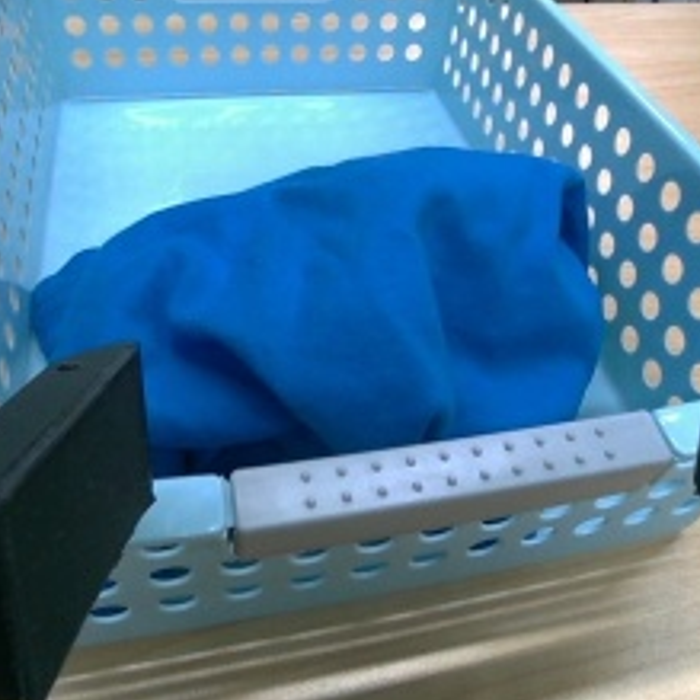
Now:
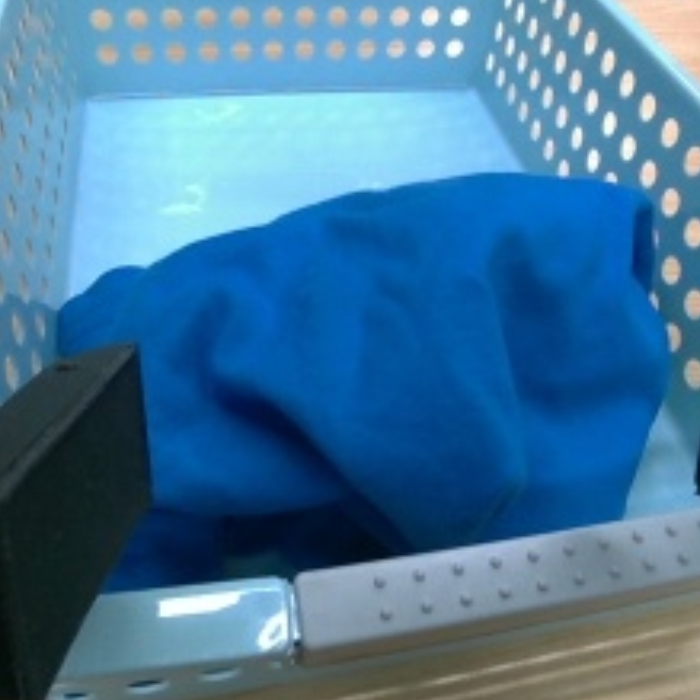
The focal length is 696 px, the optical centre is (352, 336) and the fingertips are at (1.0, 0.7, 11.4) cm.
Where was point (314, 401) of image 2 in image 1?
[259, 339]
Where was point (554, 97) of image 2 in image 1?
[503, 93]
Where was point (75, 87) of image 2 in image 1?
[49, 88]
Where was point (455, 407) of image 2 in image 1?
[385, 341]
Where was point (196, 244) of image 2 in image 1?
[155, 215]
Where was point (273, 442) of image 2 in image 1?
[222, 380]
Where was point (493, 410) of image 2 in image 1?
[420, 346]
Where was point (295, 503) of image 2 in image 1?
[244, 436]
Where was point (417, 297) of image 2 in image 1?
[357, 253]
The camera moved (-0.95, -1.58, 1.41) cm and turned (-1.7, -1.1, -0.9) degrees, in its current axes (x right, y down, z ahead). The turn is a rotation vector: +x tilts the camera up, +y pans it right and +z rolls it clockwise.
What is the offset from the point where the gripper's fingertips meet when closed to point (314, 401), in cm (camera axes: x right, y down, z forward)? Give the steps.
In image 1: (259, 339)
Lens distortion: small
Without the rotation = (259, 339) rotated by (1.7, 1.1, 0.9) degrees = (273, 317)
Shift in y = 317 − 401 = -84 px
Pixels from centre = 317 − 336 = -19 px
Depth = (focal length × move down − pixels from centre × move ahead) ÷ shift = (696 × (-1.58) − (-19) × 1.41) ÷ (-84) = (-1099.68 − (-26.79)) ÷ (-84) = -1072.89 ÷ (-84) = 12.8 cm
Right of the camera = (x − centre x) × depth ÷ focal length = (314 − 352) × 12.8 ÷ 696 = -0.7 cm
Down from the camera = (y − centre y) × depth ÷ focal length = (401 − 336) × 12.8 ÷ 696 = 1.2 cm
Offset = (right, down, depth) − fingertips = (-0.7, 1.2, 12.8) − (1.0, 0.7, 11.4) = (-1.7, 0.5, 1.4) cm
Between the fingers? maybe
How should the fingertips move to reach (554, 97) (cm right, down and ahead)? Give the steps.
In image 1: (503, 93)
Lens distortion: small
Without the rotation = (503, 93) rotated by (1.7, 1.1, 0.9) degrees = (523, 71)
Shift in x = 523 − 554 = -31 px
Pixels from centre = 523 − 352 = 171 px
Depth = (focal length × move right − pixels from centre × move ahead) ÷ shift = (696 × (-0.95) − 171 × 1.41) ÷ (-31) = (-661.2 − 241.11) ÷ (-31) = -902.31 ÷ (-31) = 29.1 cm
Right of the camera = (x − centre x) × depth ÷ focal length = (554 − 352) × 29.1 ÷ 696 = 8.4 cm
Down from the camera = (y − centre y) × depth ÷ focal length = (97 − 336) × 29.1 ÷ 696 = -10.0 cm
Offset = (right, down, depth) − fingertips = (8.4, -10.0, 29.1) − (1.0, 0.7, 11.4) = (7.4, -10.7, 17.7) cm
Between the fingers? no
